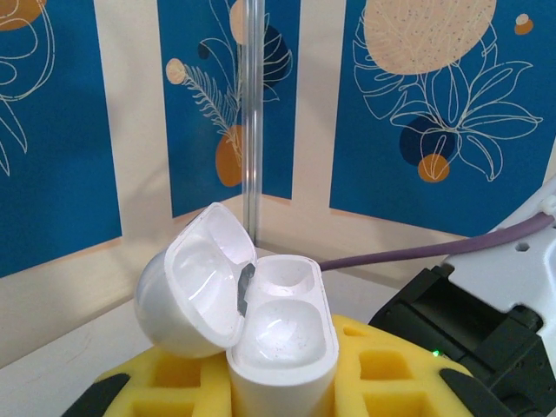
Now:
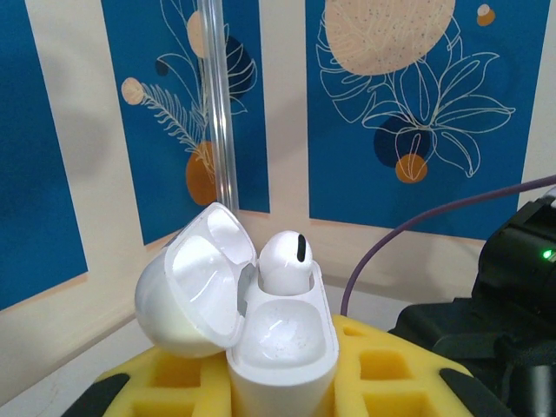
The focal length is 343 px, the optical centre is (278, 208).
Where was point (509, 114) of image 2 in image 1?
[536, 123]
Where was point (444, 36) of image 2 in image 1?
[480, 41]
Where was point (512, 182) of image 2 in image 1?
[531, 190]
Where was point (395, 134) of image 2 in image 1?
[421, 133]
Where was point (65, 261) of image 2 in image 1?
[103, 225]
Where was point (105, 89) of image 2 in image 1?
[152, 67]
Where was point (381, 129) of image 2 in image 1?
[408, 128]
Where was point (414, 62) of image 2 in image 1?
[448, 66]
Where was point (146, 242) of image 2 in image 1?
[174, 215]
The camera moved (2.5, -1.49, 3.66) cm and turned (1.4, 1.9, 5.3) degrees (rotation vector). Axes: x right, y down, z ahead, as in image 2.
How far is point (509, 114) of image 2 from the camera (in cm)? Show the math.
Same point in image 1: (536, 123)
Lens distortion: small
Corrected for the turn = (536, 123) rotated by (-1.4, -1.9, -5.3) degrees = (509, 112)
Shift in y = 112 - 114 = -2 px, too small to triangulate
Depth ≈ 58.7 cm
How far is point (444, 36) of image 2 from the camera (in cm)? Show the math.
Same point in image 1: (480, 41)
Lens distortion: small
Corrected for the turn = (480, 41) rotated by (-1.4, -1.9, -5.3) degrees = (447, 37)
Shift in x = 447 - 444 = 3 px, too small to triangulate
Depth ≈ 60.5 cm
